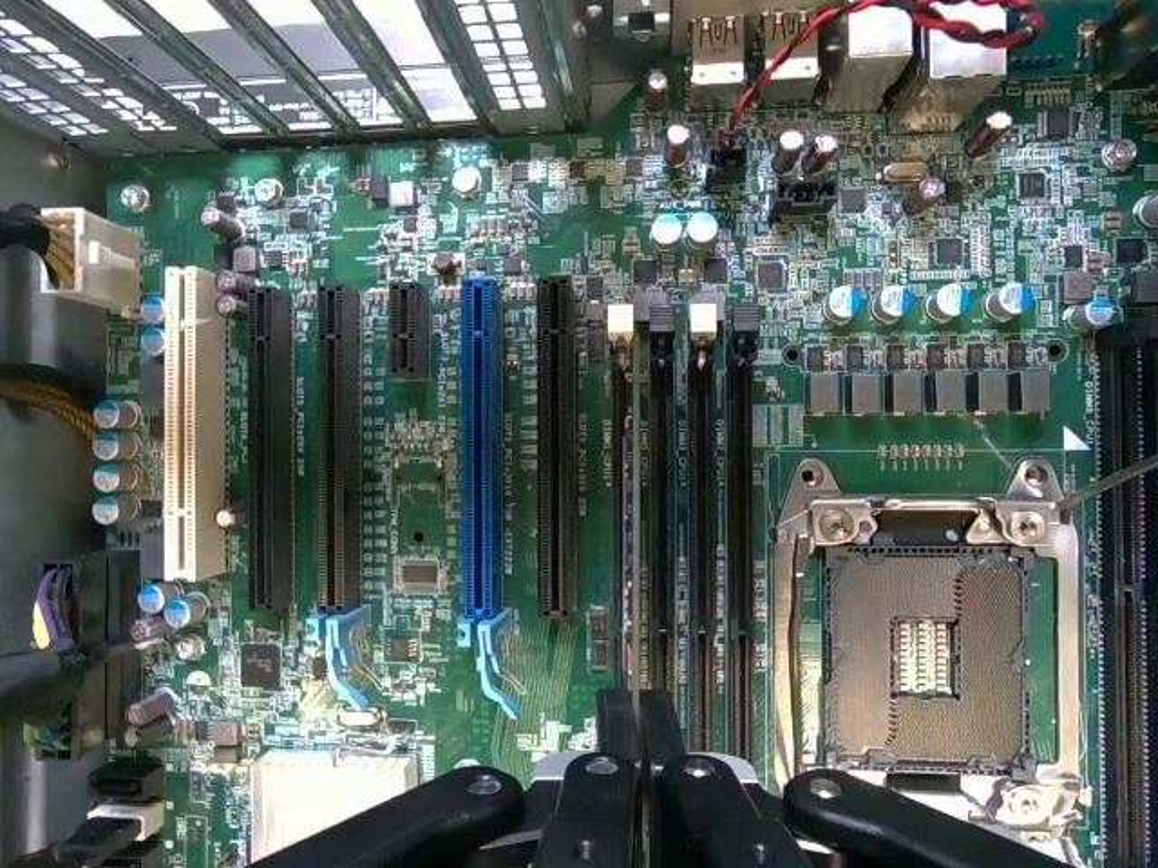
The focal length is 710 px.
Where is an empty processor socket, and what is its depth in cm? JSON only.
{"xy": [923, 632], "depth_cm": 18.5}
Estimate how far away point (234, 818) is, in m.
0.205
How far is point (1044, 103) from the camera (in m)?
0.184
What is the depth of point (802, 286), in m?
0.190
